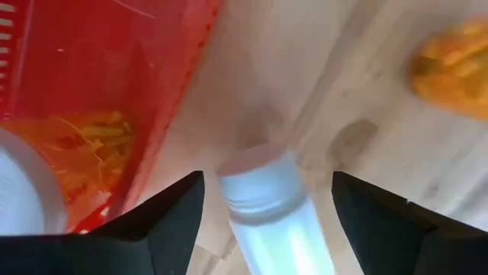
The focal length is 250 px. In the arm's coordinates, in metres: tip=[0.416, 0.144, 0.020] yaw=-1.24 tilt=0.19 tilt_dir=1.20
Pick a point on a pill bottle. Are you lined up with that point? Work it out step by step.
Pill bottle: at (271, 210)
Spot straight below the gripper: (272, 180)
Gap right in the picture ≈ 0.001 m
Gap up in the picture ≈ -0.008 m
Picture right, in the arm's axes = (cos(yaw), sin(yaw)) = (cos(-1.24), sin(-1.24)) = (0.325, -0.946)
Picture up, in the arm's axes = (-sin(yaw), cos(yaw)) = (0.946, 0.325)
Move = gap right × picture right + gap up × picture up = 0.001 × (0.325, -0.946) + (-0.008) × (0.946, 0.325) = (-0.007, -0.004) m
New position = tip + move = (0.416, 0.144) + (-0.007, -0.004) = (0.409, 0.140) m
Length of the move = √((-0.007)² + (-0.004)²) = 0.008 m
Lined up (within 0.02 m)? 0.008 < 0.02, so yes
